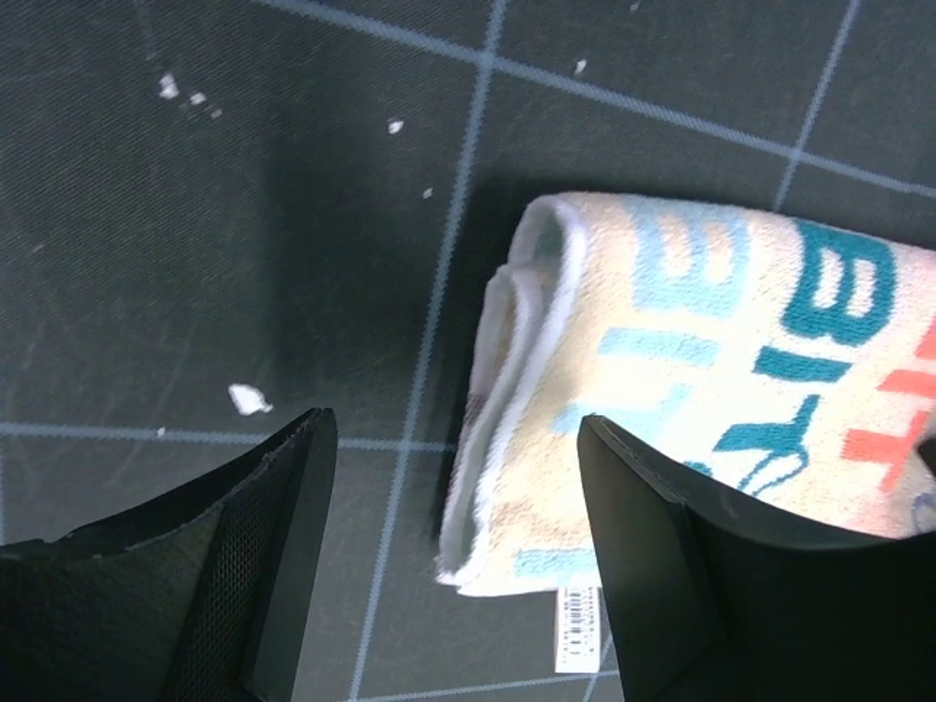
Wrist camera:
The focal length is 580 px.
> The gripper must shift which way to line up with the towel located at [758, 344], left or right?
Right.
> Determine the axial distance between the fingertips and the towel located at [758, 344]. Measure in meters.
~0.027 meters.
